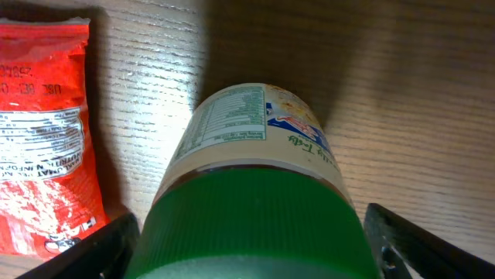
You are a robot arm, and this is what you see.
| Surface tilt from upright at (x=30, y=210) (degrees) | 78 |
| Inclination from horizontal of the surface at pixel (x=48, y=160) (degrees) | 36 |
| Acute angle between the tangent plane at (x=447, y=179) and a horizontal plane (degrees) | 0 |
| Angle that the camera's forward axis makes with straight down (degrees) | 33 |
